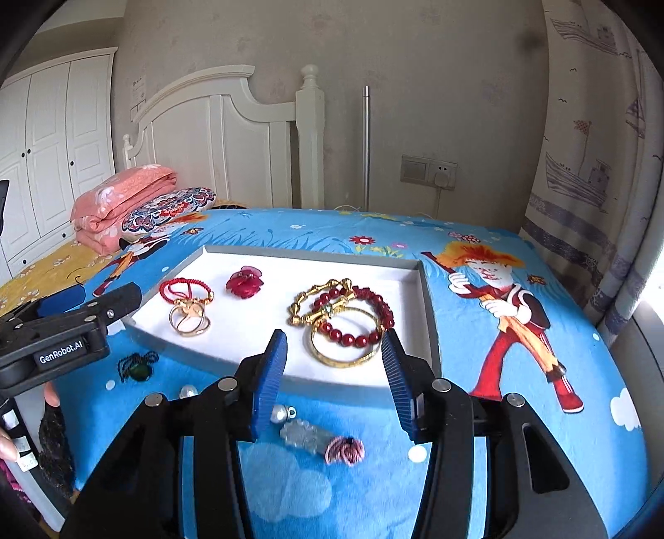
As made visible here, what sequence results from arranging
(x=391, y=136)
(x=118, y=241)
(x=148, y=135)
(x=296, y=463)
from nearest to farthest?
(x=296, y=463) < (x=391, y=136) < (x=118, y=241) < (x=148, y=135)

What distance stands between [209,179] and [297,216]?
30.32 inches

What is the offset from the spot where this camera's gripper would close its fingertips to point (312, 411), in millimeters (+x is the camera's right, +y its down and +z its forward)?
(-16, 62, 35)

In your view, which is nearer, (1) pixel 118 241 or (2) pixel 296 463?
(2) pixel 296 463

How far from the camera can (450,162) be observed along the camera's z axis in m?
0.666

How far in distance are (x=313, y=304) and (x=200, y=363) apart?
4.89 inches

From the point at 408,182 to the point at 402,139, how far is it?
139mm

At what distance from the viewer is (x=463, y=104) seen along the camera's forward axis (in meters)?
0.559

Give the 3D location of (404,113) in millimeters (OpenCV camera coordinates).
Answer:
(215, -487, 646)

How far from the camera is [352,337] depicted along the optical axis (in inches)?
8.29

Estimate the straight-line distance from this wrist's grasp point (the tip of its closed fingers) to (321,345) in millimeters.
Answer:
91

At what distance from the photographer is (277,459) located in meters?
0.131

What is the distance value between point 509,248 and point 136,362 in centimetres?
57.2

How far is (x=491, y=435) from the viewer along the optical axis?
5.5cm

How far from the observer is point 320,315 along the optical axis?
22.8 centimetres

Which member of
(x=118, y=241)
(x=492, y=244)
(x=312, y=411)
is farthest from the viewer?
(x=118, y=241)

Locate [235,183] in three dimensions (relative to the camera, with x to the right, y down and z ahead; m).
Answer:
(-0.407, -0.373, 0.958)

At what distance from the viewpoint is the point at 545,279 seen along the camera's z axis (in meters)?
0.305

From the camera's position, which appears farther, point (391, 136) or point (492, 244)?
point (391, 136)

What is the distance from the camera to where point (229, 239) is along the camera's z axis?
42.1 centimetres

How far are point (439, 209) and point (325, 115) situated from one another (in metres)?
0.487

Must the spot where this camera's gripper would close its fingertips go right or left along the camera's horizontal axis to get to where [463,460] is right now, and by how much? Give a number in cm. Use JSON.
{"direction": "right", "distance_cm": 2.9}

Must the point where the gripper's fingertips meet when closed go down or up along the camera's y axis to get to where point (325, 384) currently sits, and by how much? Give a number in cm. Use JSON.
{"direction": "down", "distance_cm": 3.4}

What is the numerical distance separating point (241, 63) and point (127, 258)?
89.1cm

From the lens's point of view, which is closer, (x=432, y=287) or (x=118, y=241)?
(x=432, y=287)

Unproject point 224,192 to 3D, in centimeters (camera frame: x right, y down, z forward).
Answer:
(-47.1, -35.3, 99.9)

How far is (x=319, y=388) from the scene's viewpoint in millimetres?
159
